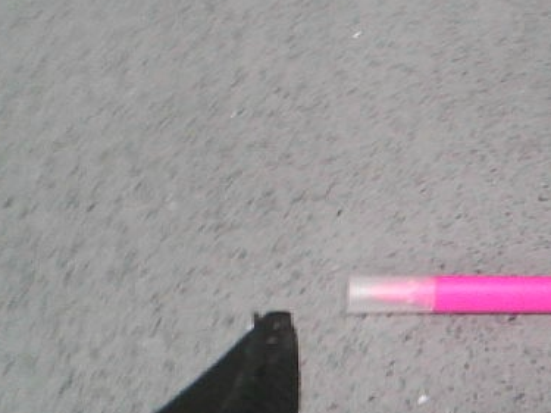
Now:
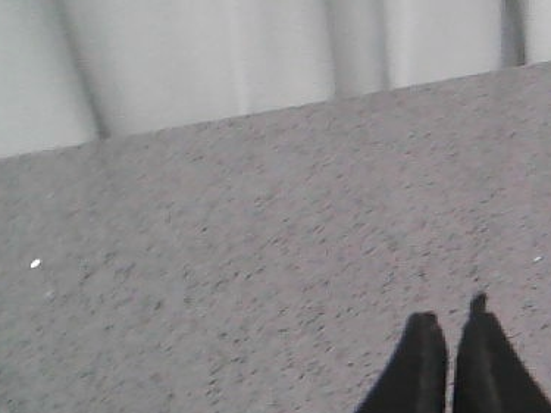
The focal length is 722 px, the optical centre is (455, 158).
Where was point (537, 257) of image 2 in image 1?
[356, 33]
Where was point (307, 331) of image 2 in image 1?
[109, 73]
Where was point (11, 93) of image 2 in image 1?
out of view
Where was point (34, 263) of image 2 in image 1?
out of view
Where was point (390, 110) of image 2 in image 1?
out of view
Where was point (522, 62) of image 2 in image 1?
out of view
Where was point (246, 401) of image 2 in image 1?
[37, 128]
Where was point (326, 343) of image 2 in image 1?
[129, 85]
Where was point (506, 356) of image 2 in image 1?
on the gripper
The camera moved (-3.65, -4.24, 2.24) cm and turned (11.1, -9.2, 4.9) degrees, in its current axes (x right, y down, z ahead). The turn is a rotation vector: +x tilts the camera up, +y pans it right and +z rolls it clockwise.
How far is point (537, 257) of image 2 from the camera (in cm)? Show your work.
Match in image 1: (356, 33)
Lens distortion: small
With the camera's turn undone = (356, 33) rotated by (-11.1, 9.2, -4.9) degrees = (469, 179)
Disparity in y = 179 − 257 = -78 px
Pixels from centre = 179 − 158 = 21 px
Depth = (focal length × move down − pixels from centre × move ahead) / disparity = (722 × (-4.24) − 21 × 2.24) / (-78) = (-3061.28 − 47.04) / (-78) = -3108.32 / (-78) = 39.9 cm
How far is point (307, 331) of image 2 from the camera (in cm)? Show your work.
Match in image 1: (109, 73)
Lens distortion: small
With the camera's turn undone = (109, 73) rotated by (-11.1, 9.2, -4.9) degrees = (243, 238)
Disparity in y = 238 − 331 = -93 px
Pixels from centre = 238 − 158 = 80 px
Depth = (focal length × move down − pixels from centre × move ahead) / disparity = (722 × (-4.24) − 80 × 2.24) / (-93) = (-3061.28 − 179.2) / (-93) = -3240.48 / (-93) = 34.8 cm
